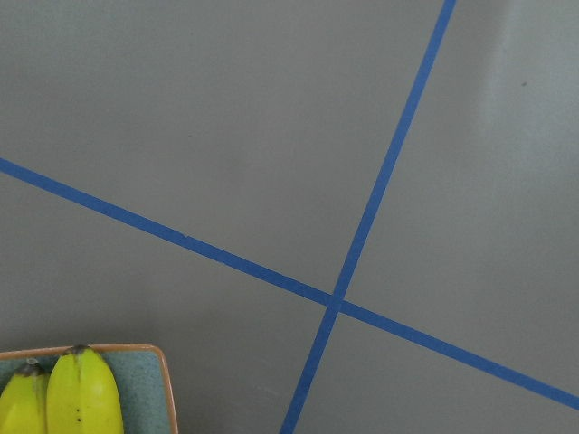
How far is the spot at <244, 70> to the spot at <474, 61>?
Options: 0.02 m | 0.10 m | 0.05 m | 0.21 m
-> 0.21 m
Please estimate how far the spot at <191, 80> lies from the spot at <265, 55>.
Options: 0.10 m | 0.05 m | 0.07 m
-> 0.07 m
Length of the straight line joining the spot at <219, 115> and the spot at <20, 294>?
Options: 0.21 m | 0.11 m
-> 0.21 m
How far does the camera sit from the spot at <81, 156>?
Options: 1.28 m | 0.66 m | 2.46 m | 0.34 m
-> 0.34 m
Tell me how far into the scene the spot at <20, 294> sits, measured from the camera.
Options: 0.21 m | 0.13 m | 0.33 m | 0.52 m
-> 0.33 m
